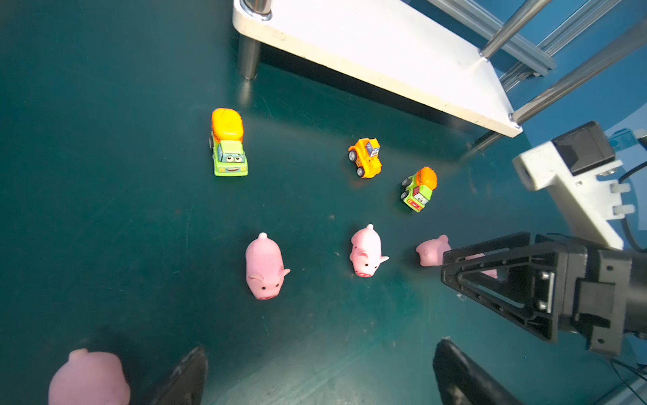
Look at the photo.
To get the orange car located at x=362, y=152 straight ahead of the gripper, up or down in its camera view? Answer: Up
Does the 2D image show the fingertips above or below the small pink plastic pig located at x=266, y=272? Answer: Below
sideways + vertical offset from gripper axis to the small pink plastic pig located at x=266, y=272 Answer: Left 4.0 cm / down 2.5 cm
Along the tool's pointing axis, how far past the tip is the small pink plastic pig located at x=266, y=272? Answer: 8.3 cm
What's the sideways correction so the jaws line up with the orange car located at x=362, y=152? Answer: Right 5.7 cm
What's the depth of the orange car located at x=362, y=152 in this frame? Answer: 27.9 cm
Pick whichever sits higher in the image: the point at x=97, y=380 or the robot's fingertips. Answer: The robot's fingertips
